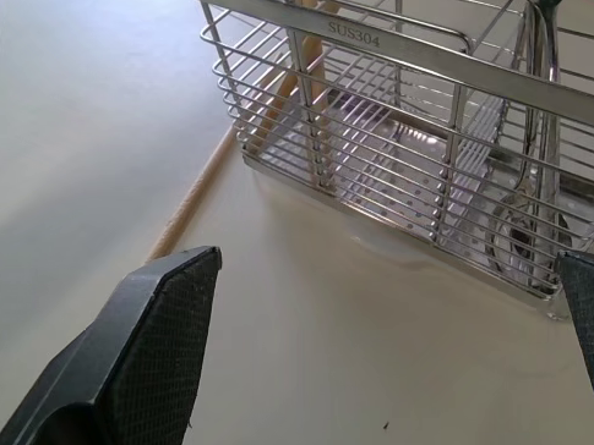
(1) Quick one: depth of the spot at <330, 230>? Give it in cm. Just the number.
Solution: 29.9
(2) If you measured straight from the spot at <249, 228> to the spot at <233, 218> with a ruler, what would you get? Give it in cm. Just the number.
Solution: 1.4
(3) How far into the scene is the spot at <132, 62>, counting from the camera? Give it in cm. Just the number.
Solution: 43.2
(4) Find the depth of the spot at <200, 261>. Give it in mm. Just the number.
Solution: 93
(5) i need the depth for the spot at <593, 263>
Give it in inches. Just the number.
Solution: 3.4
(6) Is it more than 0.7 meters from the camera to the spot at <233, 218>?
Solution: No.
